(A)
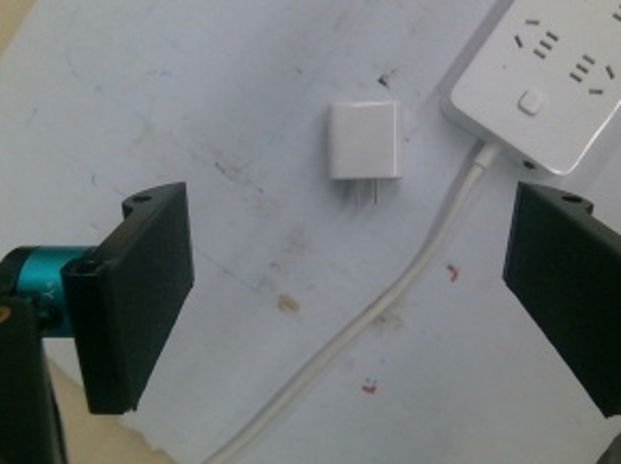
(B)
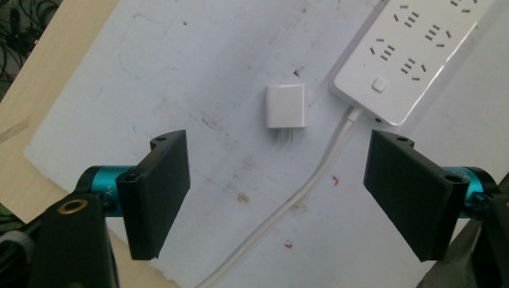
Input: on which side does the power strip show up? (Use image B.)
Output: Right
